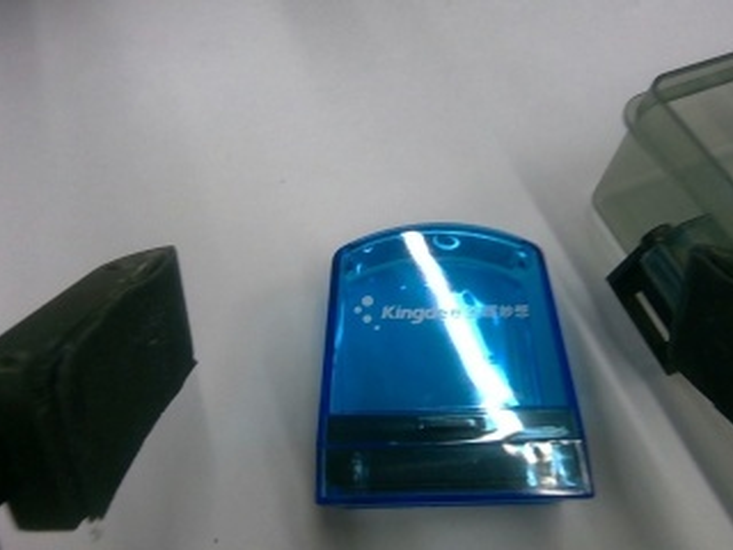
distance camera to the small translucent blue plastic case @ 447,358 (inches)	4
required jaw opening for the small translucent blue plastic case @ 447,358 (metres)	0.05
